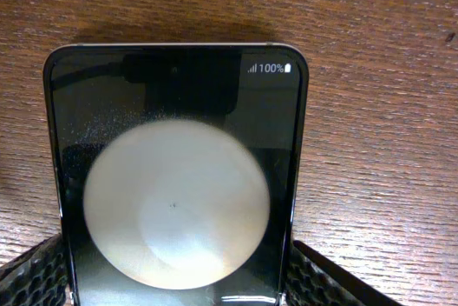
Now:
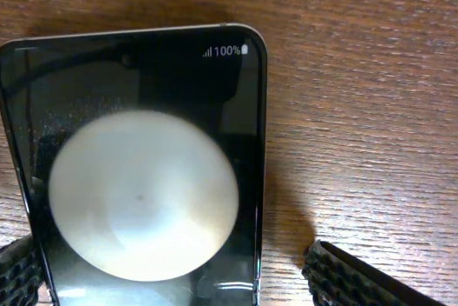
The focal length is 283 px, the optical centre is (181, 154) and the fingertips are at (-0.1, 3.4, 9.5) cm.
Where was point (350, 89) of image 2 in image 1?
[359, 125]
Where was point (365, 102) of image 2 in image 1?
[373, 137]
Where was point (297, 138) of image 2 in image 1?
[309, 171]
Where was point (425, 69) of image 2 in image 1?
[430, 108]
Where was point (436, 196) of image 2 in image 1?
[445, 228]
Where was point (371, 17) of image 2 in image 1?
[377, 61]
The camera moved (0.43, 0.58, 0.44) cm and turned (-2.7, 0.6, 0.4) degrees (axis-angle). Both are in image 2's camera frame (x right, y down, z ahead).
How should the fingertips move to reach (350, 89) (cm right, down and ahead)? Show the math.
Same point in image 1: (359, 125)
Lens distortion: small
Corrected for the turn = (359, 125) rotated by (2.7, -0.6, -0.4) degrees = (356, 110)
Disparity in y = 110 - 89 = 21 px
Pixels from centre = 110 - 154 = -44 px
Depth = (focal length × move down - pixels from centre × move ahead) / disparity = (283 × 0.58 - (-44) × 0.44) / 21 = (164.14 - (-19.36)) / 21 = 183.5 / 21 = 8.7 cm
Right of the camera = (x - centre x) × depth / focal length = (350 - 181) × 8.7 / 283 = 5.2 cm
Down from the camera = (y - centre y) × depth / focal length = (89 - 154) × 8.7 / 283 = -2.0 cm
Offset = (right, down, depth) - fingertips = (5.2, -2.0, 8.7) - (-0.1, 3.4, 9.5) = (5.3, -5.4, -0.8) cm
Would closing now pinch that exact spot? no
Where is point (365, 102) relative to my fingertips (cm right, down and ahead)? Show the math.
Same point in image 1: (373, 137)
Lens distortion: small
Corrected for the turn = (373, 137) rotated by (2.7, -0.6, -0.4) degrees = (369, 122)
Disparity in y = 122 - 102 = 20 px
Pixels from centre = 122 - 154 = -32 px
Depth = (focal length × move down - pixels from centre × move ahead) / disparity = (283 × 0.58 - (-32) × 0.44) / 20 = (164.14 - (-14.08)) / 20 = 178.22 / 20 = 8.9 cm
Right of the camera = (x - centre x) × depth / focal length = (365 - 181) × 8.9 / 283 = 5.8 cm
Down from the camera = (y - centre y) × depth / focal length = (102 - 154) × 8.9 / 283 = -1.6 cm
Offset = (right, down, depth) - fingertips = (5.8, -1.6, 8.9) - (-0.1, 3.4, 9.5) = (5.9, -5.0, -0.6) cm
Would closing now pinch that exact spot? no
